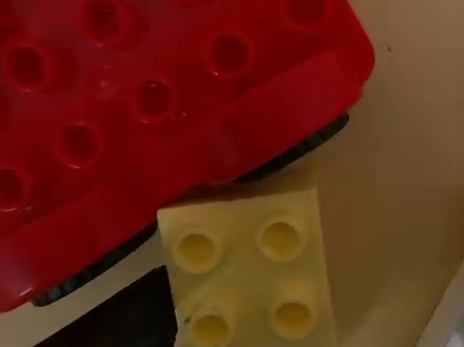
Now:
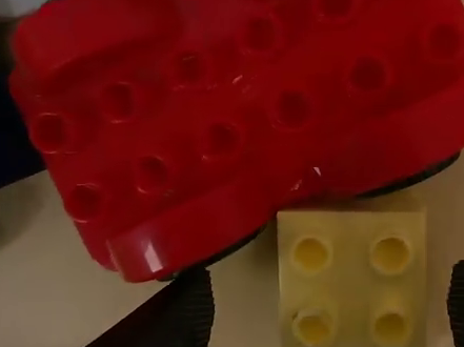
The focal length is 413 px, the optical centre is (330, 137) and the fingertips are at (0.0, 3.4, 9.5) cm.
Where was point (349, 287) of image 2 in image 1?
[243, 280]
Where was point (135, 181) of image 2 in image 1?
out of view
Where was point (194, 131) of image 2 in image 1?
[48, 137]
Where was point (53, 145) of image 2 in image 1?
out of view
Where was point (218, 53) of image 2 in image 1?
[63, 47]
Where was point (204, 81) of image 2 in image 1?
[52, 81]
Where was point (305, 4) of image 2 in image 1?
out of view
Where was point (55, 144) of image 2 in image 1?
out of view
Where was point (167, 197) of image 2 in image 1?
[28, 212]
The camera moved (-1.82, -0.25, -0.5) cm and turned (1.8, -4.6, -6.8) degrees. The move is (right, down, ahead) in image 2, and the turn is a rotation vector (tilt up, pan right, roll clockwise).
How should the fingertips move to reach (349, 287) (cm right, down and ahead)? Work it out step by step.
Match in image 1: (243, 280)
Lens distortion: small
Corrected for the turn = (243, 280) rotated by (-1.8, 4.6, 6.8) degrees = (259, 283)
Parallax in x = 259 − 349 = -90 px
Pixels from centre = 259 − 330 = -71 px
Depth = (focal length × move right − pixels from centre × move ahead) / parallax = (413 × (-1.82) − (-71) × (-0.5)) / (-90) = (-751.66 − 35.5) / (-90) = -787.16 / (-90) = 8.7 cm
Right of the camera = (x − centre x) × depth / focal length = (349 − 330) × 8.7 / 413 = 0.4 cm
Down from the camera = (y − centre y) × depth / focal length = (287 − 137) × 8.7 / 413 = 3.2 cm
Offset = (right, down, depth) − fingertips = (0.4, 3.2, 8.7) − (0.0, 3.4, 9.5) = (0.4, -0.2, -0.8) cm
Between the fingers? yes
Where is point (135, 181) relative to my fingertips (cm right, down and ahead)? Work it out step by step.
Match in image 1: out of view, so can't triangulate
Depth ≈ 8.7 cm
Right of the camera = (x − centre x) × depth / focal length = (135 − 330) × 8.7 / 413 = -4.1 cm
Down from the camera = (y − centre y) × depth / focal length = (181 − 137) × 8.7 / 413 = 0.9 cm
Offset = (right, down, depth) − fingertips = (-4.1, 0.9, 8.7) − (0.0, 3.4, 9.5) = (-4.1, -2.5, -0.8) cm
Between the fingers? no
